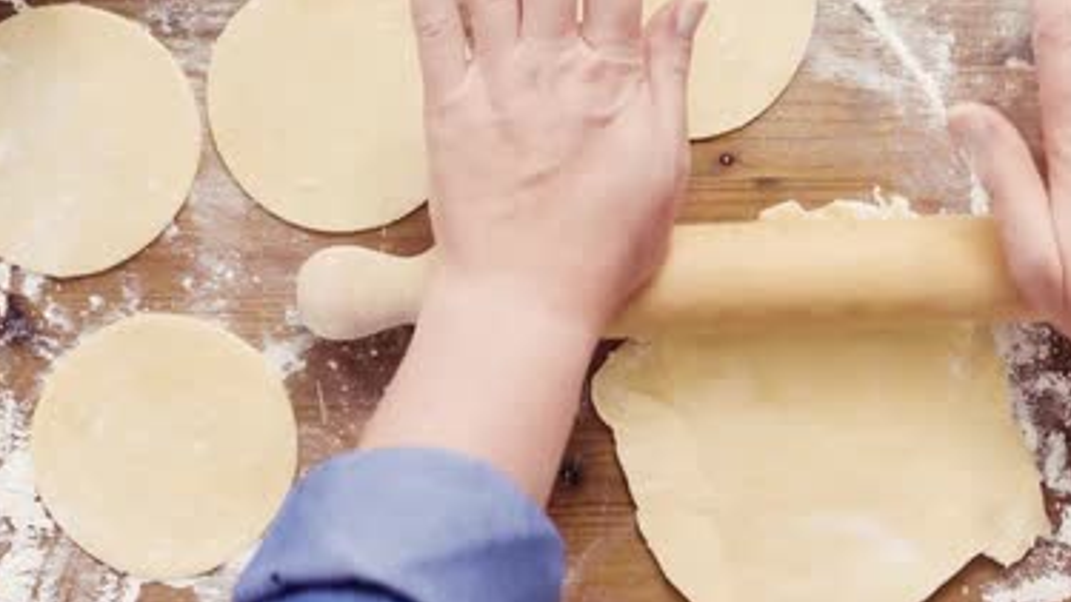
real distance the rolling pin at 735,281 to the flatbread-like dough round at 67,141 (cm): 25.7
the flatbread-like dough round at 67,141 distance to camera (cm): 91.1
